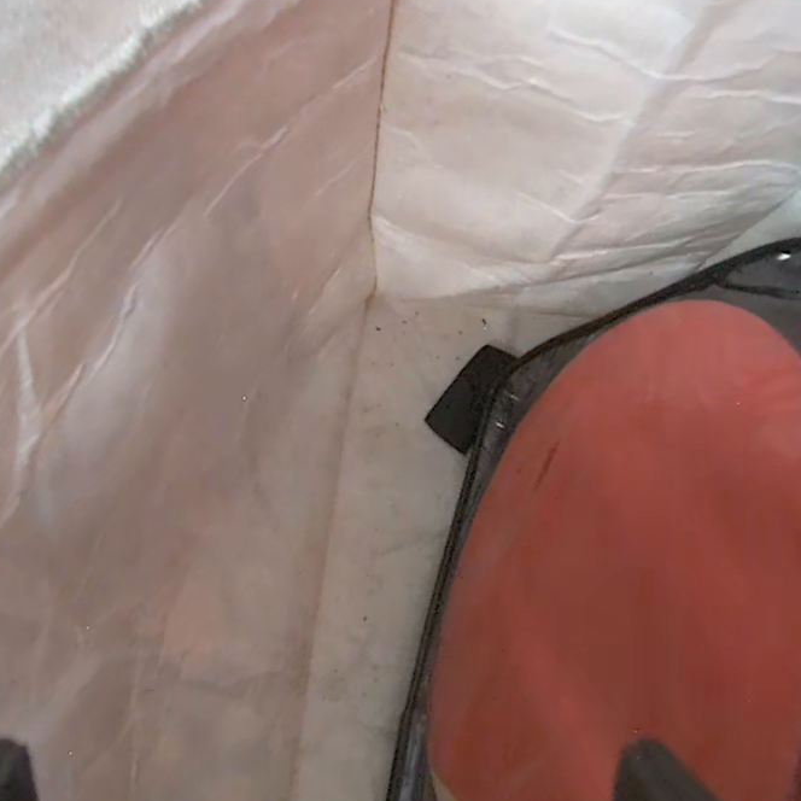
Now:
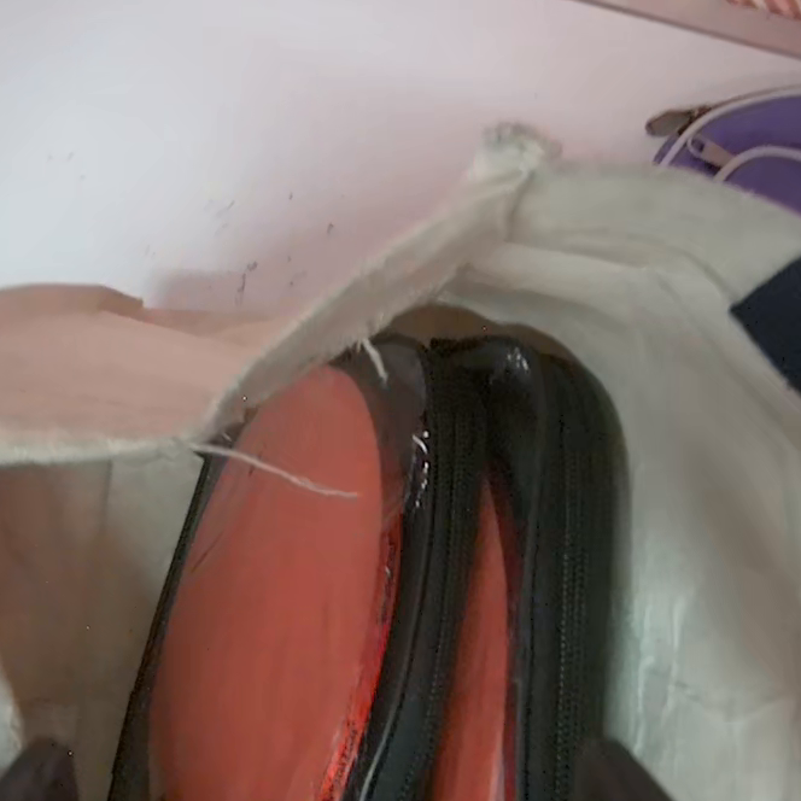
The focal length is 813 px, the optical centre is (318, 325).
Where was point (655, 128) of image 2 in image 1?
out of view
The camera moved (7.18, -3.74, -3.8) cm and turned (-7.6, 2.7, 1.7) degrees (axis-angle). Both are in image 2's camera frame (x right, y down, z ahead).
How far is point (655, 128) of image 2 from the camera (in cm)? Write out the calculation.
In image 1: out of view, so can't triangulate
Depth by eye ≈ 38.5 cm
